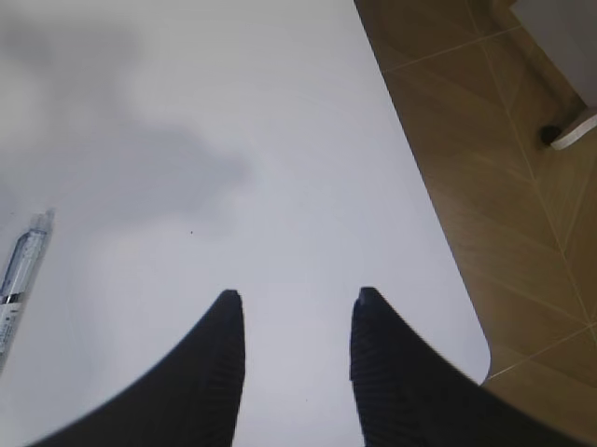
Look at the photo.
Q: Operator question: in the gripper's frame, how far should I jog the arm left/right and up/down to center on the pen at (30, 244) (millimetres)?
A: Move the gripper 177 millimetres to the left and 80 millimetres down.
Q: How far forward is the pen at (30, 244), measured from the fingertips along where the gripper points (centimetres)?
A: It's 17.9 centimetres.
